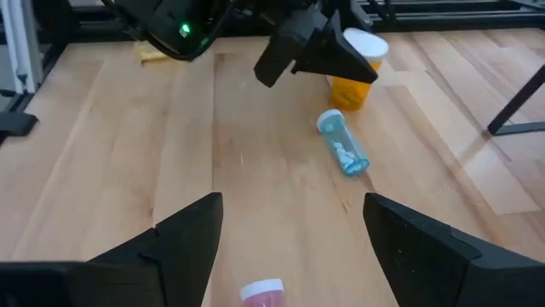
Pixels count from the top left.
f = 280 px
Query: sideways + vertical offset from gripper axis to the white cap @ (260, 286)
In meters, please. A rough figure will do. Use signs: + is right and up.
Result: -0.02, -0.07
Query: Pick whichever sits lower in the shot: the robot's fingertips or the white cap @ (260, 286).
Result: the white cap @ (260, 286)
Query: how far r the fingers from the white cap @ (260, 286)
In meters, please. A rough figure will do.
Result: 0.08
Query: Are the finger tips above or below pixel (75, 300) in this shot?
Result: above
